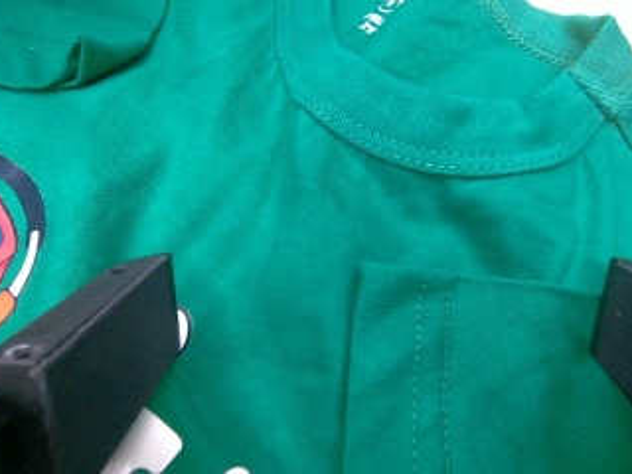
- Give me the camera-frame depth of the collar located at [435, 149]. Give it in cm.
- roughly 10 cm
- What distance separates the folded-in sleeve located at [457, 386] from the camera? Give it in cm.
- roughly 8 cm
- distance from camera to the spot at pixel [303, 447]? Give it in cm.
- roughly 8 cm
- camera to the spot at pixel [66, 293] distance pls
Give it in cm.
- roughly 9 cm
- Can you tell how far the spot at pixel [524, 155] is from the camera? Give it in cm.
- roughly 10 cm
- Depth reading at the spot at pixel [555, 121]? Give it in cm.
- roughly 10 cm
